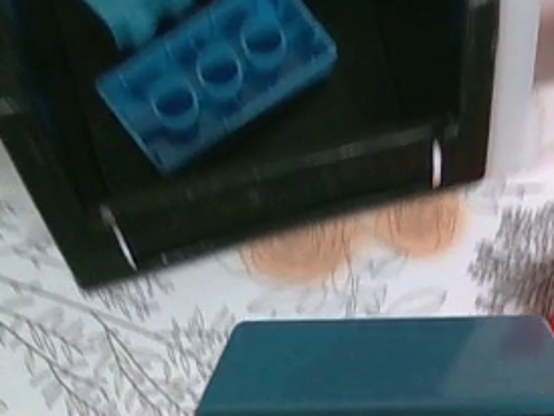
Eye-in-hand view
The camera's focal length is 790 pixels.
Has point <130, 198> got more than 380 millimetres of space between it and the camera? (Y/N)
N.
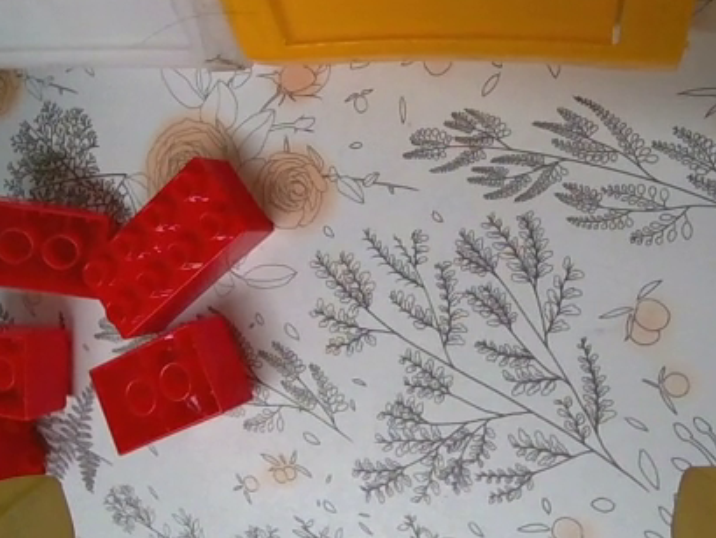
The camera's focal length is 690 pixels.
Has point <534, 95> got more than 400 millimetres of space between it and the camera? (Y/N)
N.
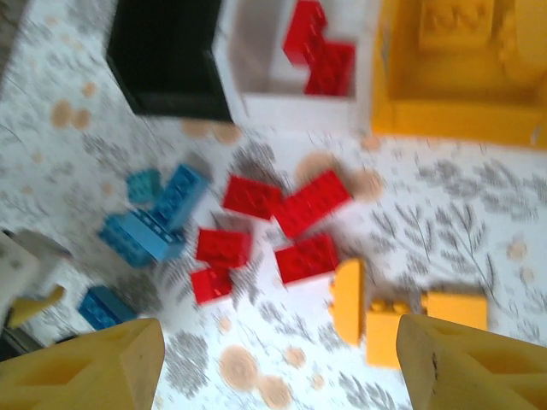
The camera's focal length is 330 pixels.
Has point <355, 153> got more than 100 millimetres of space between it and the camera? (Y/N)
Y.
